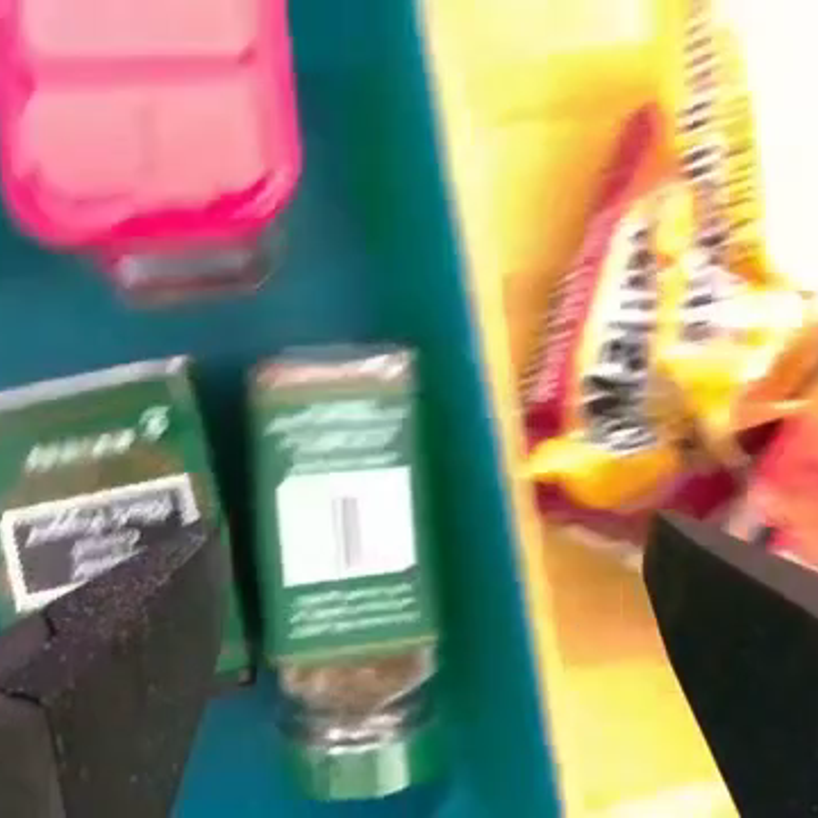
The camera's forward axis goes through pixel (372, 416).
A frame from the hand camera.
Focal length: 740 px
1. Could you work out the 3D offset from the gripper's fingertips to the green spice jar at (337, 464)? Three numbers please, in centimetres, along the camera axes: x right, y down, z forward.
-1.8, -0.8, 6.6
